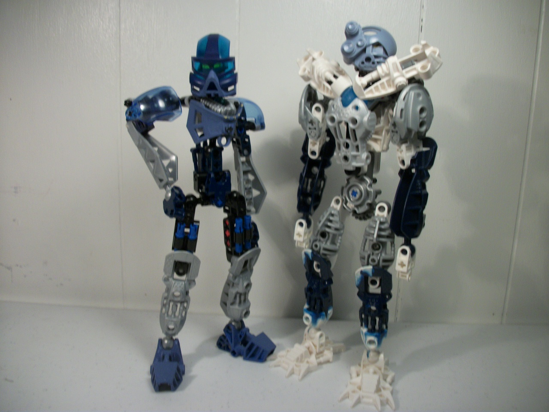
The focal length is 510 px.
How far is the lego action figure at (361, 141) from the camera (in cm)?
37.2
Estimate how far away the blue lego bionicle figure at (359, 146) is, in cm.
37.2
